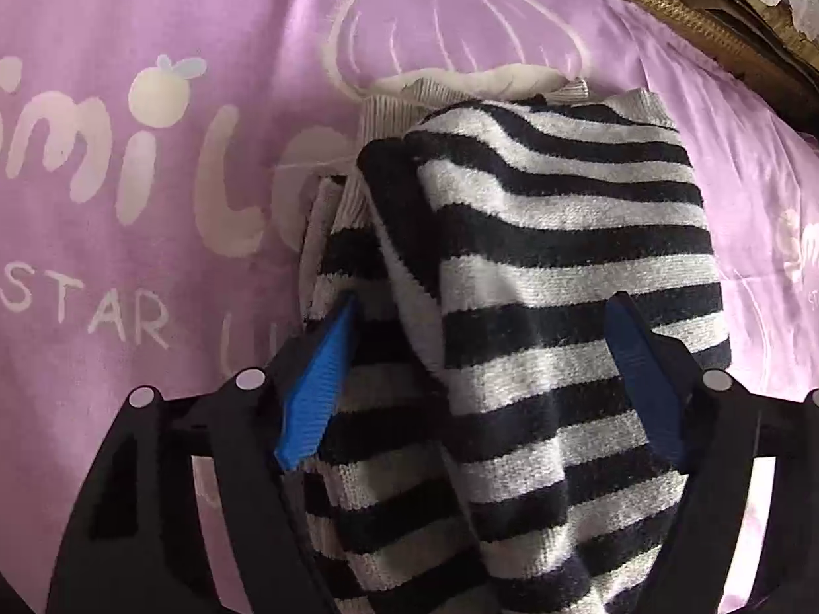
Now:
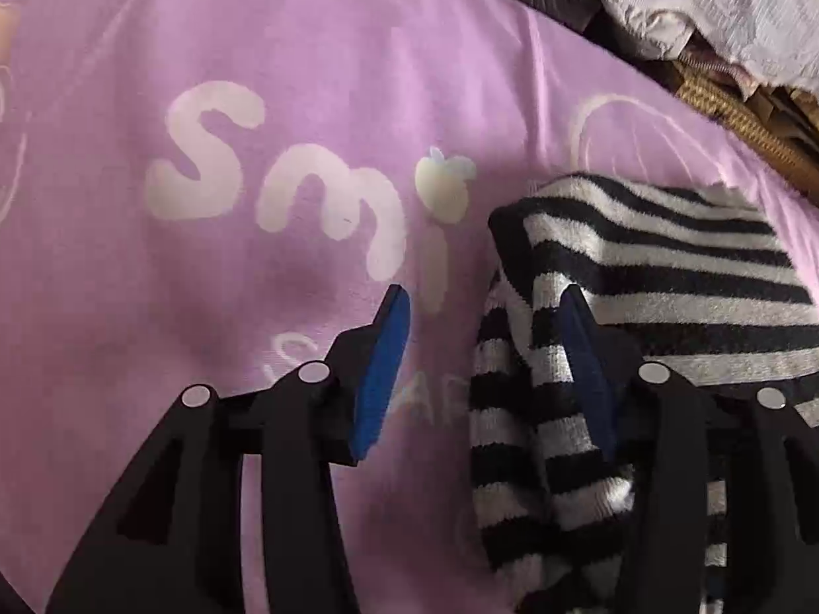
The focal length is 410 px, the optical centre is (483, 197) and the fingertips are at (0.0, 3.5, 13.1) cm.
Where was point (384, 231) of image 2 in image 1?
[92, 155]
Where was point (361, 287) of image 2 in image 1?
[66, 210]
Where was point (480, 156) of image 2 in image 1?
[214, 52]
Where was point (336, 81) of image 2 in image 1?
[85, 23]
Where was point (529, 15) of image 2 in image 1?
out of view
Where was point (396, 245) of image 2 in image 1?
[100, 166]
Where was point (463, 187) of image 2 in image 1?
[185, 87]
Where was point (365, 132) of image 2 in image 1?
[97, 64]
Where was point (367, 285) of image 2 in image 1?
[71, 208]
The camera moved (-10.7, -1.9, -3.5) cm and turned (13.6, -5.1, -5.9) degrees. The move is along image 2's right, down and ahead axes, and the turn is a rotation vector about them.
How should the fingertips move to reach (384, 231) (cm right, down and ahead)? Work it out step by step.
Same point in image 1: (92, 155)
Lens distortion: too large to triangulate
Depth ≈ 15.6 cm
Right of the camera = (x − centre x) × depth / focal length = (384 − 483) × 15.6 / 410 = -3.8 cm
Down from the camera = (y − centre y) × depth / focal length = (231 − 197) × 15.6 / 410 = 1.3 cm
Offset = (right, down, depth) − fingertips = (-3.8, 1.3, 15.6) − (0.0, 3.5, 13.1) = (-3.8, -2.2, 2.5) cm
Between the fingers? no
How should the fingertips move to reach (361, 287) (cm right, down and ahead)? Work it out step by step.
Same point in image 1: (66, 210)
Lens distortion: too large to triangulate
Depth ≈ 13.9 cm
Right of the camera ≈ -4.3 cm
Down from the camera ≈ 3.2 cm
Offset = (right, down, depth) − fingertips = (-4.3, 3.2, 13.9) − (0.0, 3.5, 13.1) = (-4.3, -0.3, 0.8) cm
Between the fingers? maybe
